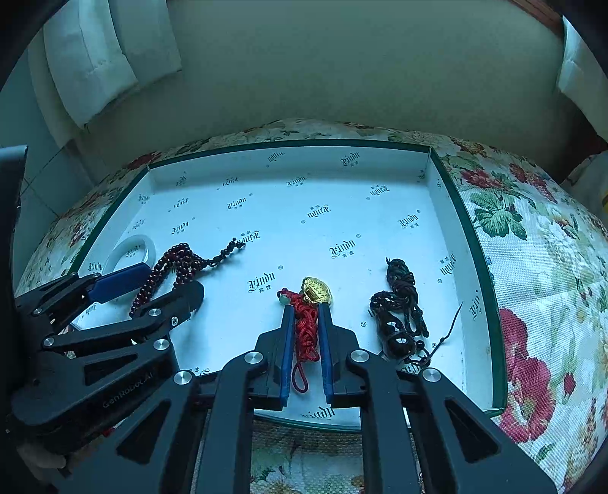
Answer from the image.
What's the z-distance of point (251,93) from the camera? 35.5 centimeters
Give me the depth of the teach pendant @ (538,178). not in the image
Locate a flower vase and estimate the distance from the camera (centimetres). not found
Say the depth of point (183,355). 12.3 centimeters
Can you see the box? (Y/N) Y
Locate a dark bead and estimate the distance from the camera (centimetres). (399,308), 12.2 centimeters
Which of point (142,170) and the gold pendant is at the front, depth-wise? the gold pendant
